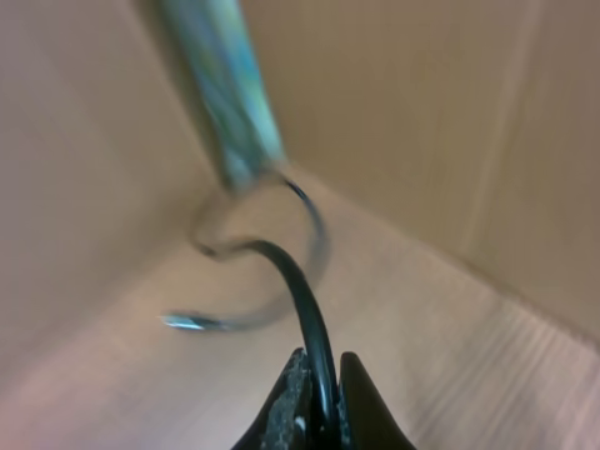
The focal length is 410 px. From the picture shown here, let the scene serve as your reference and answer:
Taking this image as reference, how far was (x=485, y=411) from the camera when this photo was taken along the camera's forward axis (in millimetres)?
254

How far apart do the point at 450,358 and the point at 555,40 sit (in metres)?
0.210

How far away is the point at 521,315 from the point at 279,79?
0.260 metres

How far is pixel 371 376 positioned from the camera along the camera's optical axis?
283mm

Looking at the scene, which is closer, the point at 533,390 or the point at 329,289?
the point at 533,390

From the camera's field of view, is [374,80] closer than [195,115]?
Yes

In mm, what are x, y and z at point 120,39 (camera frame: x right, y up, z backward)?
(-114, 119, -269)

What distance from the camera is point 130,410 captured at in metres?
0.305

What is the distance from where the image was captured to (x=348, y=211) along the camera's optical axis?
37.1 cm

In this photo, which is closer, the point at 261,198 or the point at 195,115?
the point at 195,115

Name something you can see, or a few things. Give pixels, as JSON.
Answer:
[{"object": "single black cord", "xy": [301, 300]}]

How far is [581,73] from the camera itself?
6.00 inches

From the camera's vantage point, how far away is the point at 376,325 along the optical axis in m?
0.304

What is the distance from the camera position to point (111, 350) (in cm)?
33.7

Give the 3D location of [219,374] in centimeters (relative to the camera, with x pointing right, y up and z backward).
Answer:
(-5.9, -11.1, -30.7)

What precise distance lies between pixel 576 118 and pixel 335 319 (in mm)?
211

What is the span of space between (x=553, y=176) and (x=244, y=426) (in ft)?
0.816

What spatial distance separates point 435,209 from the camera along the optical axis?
0.291 metres
